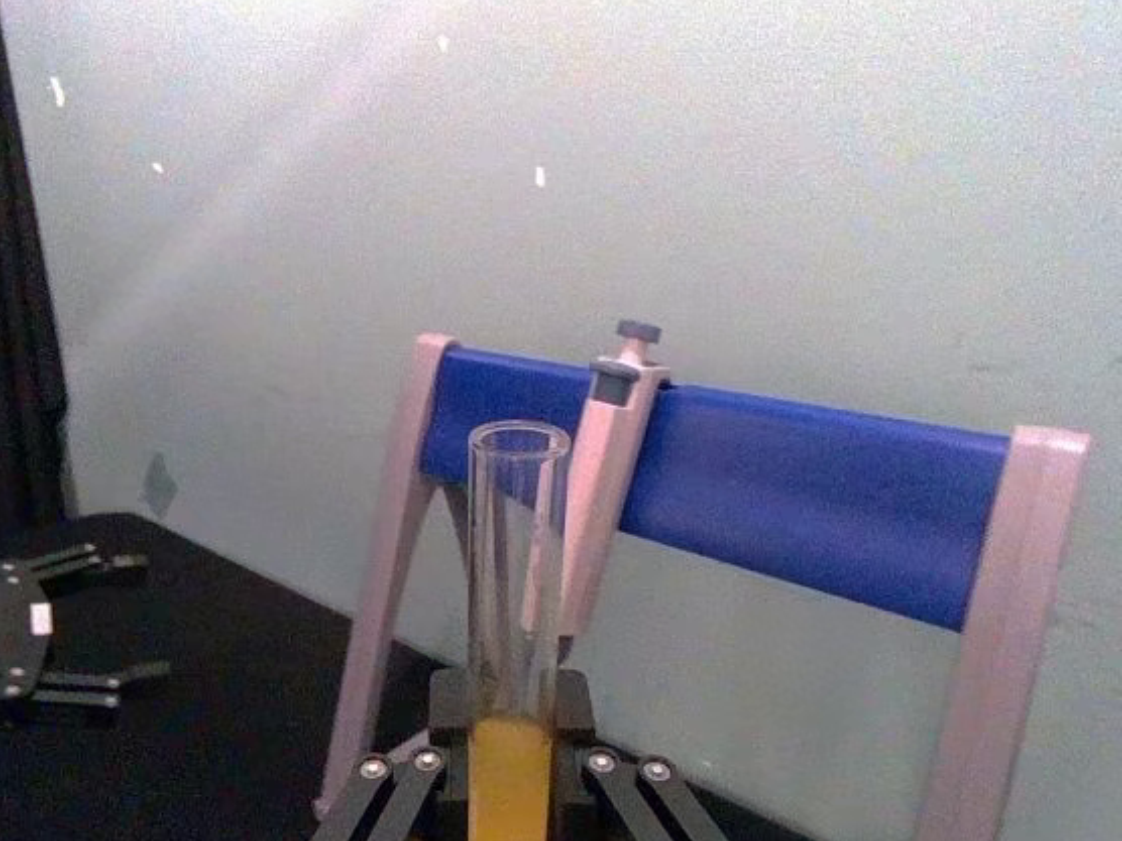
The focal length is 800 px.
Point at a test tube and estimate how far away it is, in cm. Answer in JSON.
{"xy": [527, 608], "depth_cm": 13.0}
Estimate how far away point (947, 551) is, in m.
0.27
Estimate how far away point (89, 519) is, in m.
0.88
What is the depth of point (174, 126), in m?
0.71
